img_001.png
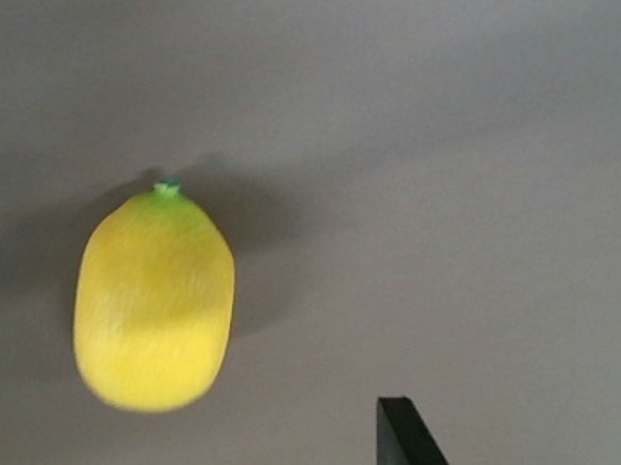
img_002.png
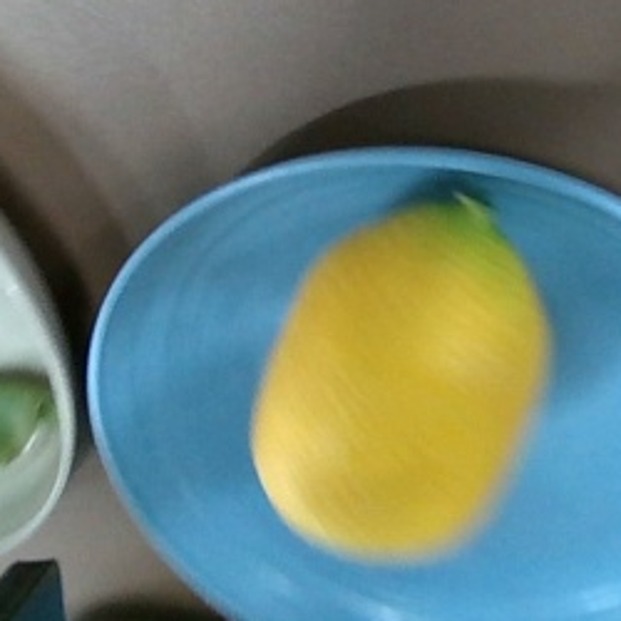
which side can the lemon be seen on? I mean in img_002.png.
right

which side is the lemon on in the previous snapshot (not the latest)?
left

